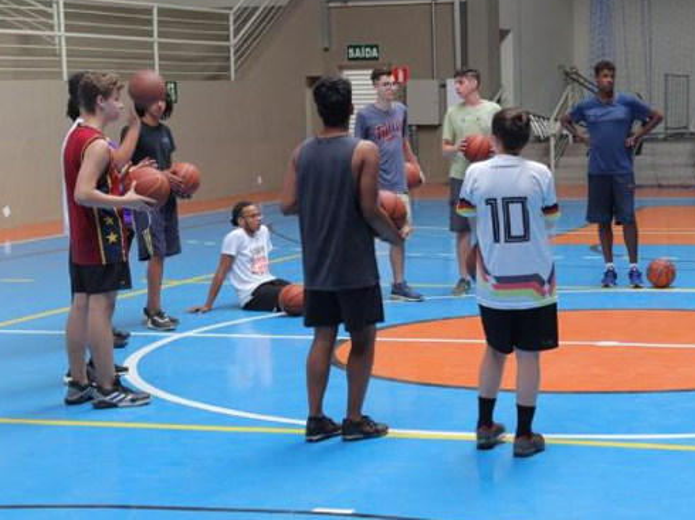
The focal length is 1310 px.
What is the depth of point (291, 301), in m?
10.195
